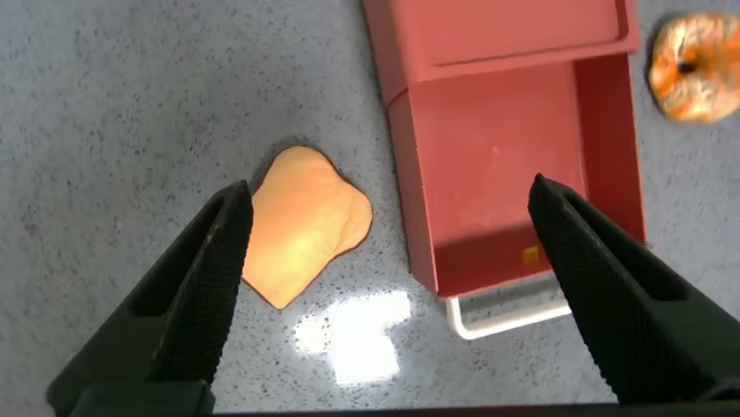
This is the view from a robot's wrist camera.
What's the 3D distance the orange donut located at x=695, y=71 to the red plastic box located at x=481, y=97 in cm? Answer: Roughly 22.5 cm in a straight line.
